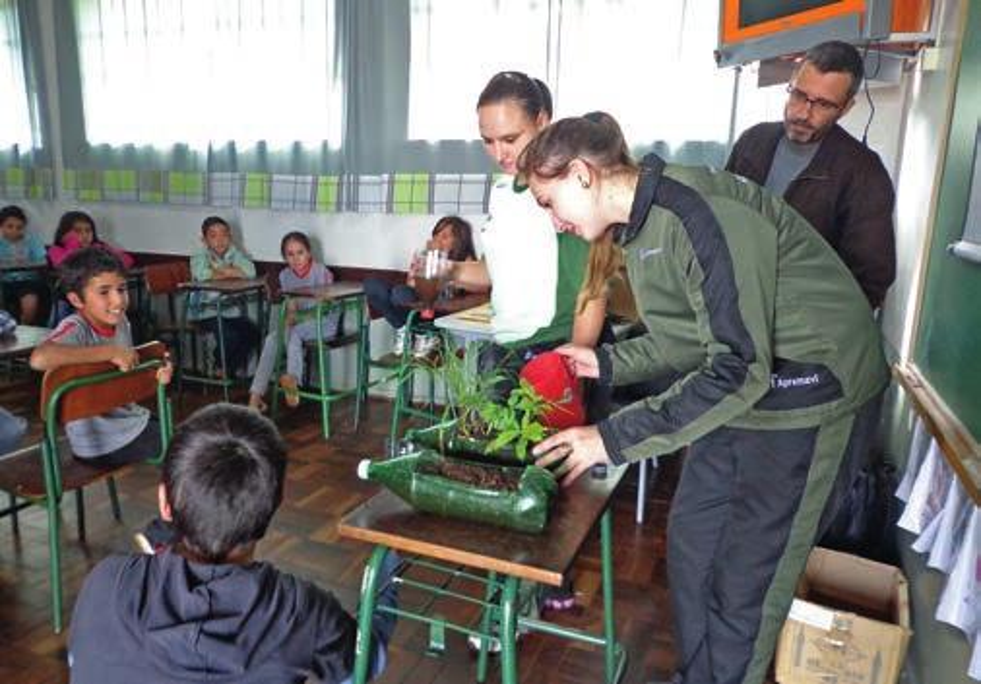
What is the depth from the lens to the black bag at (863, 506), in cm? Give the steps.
Edges: (880, 459), (881, 562)
Actual span across the line of sight ≈ 30.3 cm
Span in the image = √((881 − 880)² + (562 − 459)²) = 103 px
Focal length ≈ 720 px
Depth = focal length × actual span / span in the image = 720 × 30.3 / 103 = 211.8 cm
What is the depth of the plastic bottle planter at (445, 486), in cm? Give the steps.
Edges: (359, 463), (553, 504)
Actual span across the line of sight ≈ 30.7 cm
Span in the image = √((553 − 359)² + (504 − 463)²) = 198 px
Depth = focal length × actual span / span in the image = 720 × 30.7 / 198 = 111.6 cm
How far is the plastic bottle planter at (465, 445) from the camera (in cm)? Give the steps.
Edges: (406, 432), (531, 459)
Actual span across the line of sight ≈ 22.3 cm
Span in the image = √((531 − 406)² + (459 − 432)²) = 128 px
Depth = focal length × actual span / span in the image = 720 × 22.3 / 128 = 125.4 cm
